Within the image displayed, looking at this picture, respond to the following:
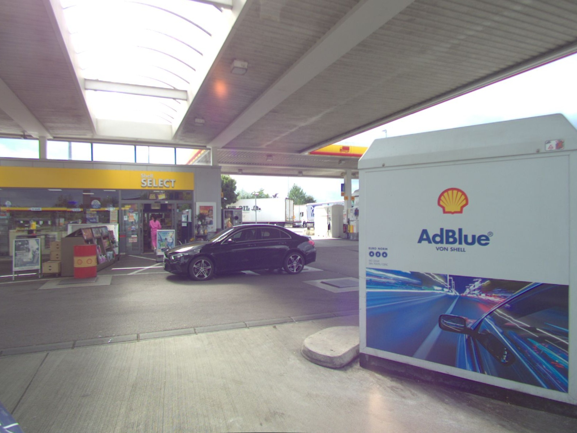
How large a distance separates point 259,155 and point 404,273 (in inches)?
466

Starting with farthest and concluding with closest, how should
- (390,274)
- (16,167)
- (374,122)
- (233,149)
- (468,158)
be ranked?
(233,149) → (16,167) → (390,274) → (374,122) → (468,158)

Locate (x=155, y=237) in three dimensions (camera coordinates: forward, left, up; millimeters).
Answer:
(15995, 6044, -929)

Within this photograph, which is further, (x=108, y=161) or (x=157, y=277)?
(x=108, y=161)

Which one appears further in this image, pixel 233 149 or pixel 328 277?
pixel 233 149

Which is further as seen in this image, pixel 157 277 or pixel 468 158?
pixel 157 277

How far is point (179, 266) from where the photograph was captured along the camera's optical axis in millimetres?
9215

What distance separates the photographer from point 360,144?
2110cm

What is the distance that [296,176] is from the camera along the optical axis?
30.2 metres

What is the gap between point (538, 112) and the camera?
9.85ft

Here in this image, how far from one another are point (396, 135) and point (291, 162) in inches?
761

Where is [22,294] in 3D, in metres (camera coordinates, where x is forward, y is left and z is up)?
(7.56, 5.83, -1.67)

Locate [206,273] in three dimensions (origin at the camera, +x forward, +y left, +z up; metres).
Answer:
(9.46, 2.20, -1.46)

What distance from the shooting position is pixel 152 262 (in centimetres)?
1331

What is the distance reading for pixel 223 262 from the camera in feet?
31.1

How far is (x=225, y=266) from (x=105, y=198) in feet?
54.3

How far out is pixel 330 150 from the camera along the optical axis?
2022 cm

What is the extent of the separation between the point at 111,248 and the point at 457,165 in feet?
41.0

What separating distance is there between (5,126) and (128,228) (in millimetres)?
5809

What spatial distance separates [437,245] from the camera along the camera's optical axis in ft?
10.9

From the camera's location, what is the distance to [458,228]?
3.23 m

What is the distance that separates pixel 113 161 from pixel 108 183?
105 cm

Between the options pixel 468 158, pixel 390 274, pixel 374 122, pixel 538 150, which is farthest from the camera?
pixel 390 274
